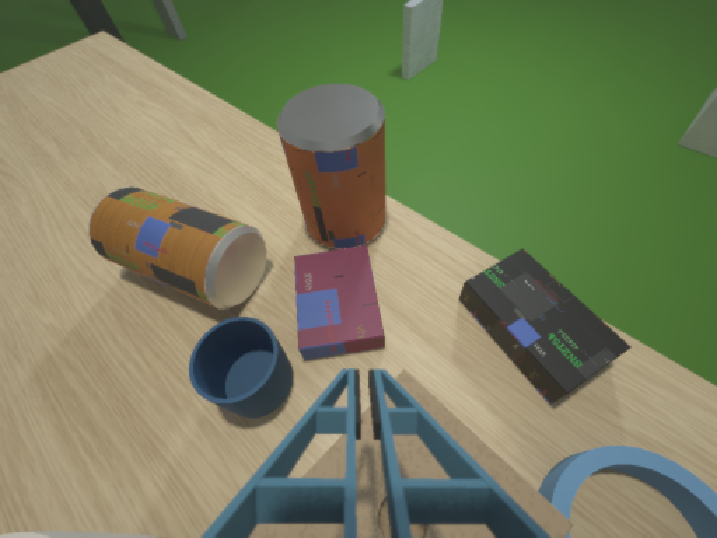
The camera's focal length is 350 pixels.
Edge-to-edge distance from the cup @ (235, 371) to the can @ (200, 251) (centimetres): 2.7
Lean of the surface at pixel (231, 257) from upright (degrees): 0
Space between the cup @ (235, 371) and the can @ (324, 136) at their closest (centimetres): 9.5
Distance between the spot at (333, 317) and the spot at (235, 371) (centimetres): 8.1
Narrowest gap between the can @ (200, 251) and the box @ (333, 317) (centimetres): 2.3
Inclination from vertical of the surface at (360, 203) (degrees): 0
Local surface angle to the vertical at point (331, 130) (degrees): 90
